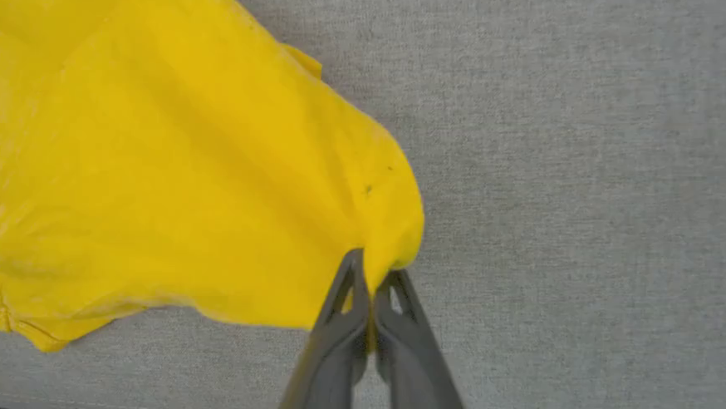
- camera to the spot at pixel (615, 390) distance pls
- Approx. 15.6 cm
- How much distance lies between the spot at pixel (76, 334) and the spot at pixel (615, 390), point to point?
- Approx. 23.2 cm
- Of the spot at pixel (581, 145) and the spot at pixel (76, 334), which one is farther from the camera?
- The spot at pixel (76, 334)
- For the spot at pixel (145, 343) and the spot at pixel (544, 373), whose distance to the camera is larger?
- The spot at pixel (145, 343)
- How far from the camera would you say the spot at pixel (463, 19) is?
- Approx. 15.9 cm
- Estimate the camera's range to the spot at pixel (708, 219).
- Approx. 14.8 cm
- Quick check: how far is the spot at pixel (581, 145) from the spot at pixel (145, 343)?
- Approx. 20.5 cm
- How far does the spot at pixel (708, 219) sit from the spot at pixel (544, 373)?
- Approx. 8.5 cm
